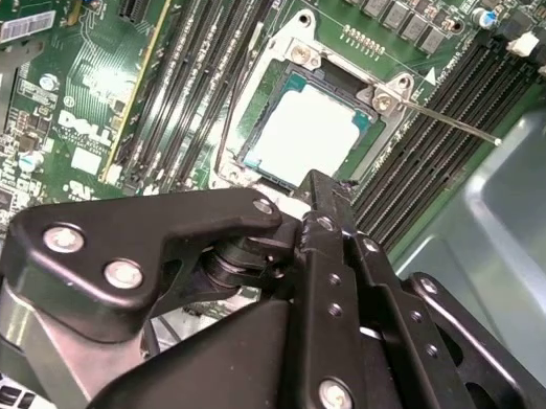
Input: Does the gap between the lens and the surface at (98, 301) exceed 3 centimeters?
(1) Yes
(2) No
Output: (1)
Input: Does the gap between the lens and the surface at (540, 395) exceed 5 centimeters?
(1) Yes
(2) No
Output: (1)
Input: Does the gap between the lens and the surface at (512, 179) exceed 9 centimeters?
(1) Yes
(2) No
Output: (1)
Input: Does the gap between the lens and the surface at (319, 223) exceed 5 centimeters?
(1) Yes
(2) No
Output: (1)
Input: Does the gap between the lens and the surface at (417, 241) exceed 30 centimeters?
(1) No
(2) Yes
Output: (1)
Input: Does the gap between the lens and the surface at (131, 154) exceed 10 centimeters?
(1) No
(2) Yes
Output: (2)
